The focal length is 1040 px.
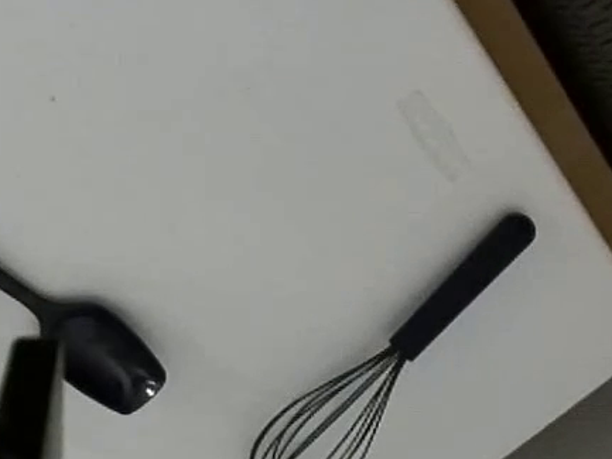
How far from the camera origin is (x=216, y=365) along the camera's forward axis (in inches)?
27.47

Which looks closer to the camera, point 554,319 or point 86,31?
point 86,31

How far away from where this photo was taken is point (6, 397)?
132mm

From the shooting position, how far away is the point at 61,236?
60.1 cm

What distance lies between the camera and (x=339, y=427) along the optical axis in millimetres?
773

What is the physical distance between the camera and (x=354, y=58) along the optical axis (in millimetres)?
615

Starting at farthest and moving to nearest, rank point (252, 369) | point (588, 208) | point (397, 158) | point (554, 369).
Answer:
1. point (554, 369)
2. point (588, 208)
3. point (252, 369)
4. point (397, 158)

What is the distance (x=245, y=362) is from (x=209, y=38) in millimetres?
238

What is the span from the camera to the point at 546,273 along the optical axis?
0.765 meters

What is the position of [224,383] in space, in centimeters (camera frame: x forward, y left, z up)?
(70.9, 5.7, -10.6)

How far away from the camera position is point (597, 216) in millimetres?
781

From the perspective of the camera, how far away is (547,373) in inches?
32.38

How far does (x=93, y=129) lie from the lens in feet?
1.885

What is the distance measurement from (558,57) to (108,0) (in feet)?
1.176

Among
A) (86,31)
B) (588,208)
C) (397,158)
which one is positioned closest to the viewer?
(86,31)

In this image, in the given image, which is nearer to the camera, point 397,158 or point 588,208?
point 397,158

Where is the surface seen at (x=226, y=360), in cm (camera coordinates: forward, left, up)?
(69.9, 5.4, -8.9)

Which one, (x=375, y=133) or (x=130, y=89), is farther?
(x=375, y=133)

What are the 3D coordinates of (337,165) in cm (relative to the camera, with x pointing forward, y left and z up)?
(65.0, -1.8, 3.9)

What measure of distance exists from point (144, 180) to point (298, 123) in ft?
0.321

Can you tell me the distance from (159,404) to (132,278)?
10.9 centimetres

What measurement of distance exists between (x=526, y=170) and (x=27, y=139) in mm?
330

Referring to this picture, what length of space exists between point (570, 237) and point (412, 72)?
0.197 m
